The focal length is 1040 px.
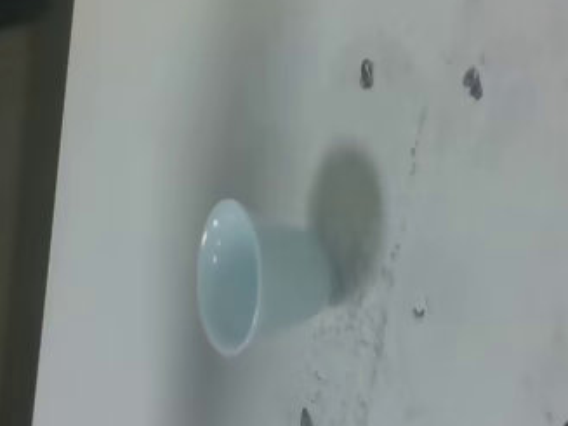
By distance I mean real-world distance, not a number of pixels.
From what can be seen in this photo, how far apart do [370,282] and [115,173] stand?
31.5cm

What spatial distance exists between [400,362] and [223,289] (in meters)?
0.082

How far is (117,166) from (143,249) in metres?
0.077

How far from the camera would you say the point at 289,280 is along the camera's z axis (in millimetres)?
379

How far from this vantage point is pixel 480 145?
1.077 ft

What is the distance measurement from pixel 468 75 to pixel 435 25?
27 millimetres

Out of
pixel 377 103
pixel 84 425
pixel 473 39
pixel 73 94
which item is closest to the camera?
pixel 473 39

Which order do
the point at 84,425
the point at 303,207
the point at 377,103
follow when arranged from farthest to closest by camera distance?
the point at 84,425
the point at 303,207
the point at 377,103

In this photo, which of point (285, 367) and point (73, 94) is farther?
point (73, 94)

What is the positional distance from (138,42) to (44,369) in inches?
11.85

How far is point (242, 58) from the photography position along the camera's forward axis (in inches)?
19.33

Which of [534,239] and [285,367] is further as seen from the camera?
[285,367]

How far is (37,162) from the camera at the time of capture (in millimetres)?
1219

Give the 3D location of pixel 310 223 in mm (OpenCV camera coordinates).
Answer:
(11, 4, 426)

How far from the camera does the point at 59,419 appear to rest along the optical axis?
76.0 centimetres

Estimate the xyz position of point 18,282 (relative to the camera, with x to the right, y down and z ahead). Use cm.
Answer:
(-32.1, 8.4, 126.2)

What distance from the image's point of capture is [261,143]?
18.53 inches

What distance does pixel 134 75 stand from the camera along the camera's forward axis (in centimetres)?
63.6

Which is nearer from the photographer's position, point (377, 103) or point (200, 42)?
point (377, 103)

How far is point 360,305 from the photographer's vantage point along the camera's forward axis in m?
0.390

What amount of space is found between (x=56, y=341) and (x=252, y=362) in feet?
1.130

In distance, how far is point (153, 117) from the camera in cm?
60.1

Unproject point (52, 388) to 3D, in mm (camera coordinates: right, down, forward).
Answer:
(-173, 131, 783)
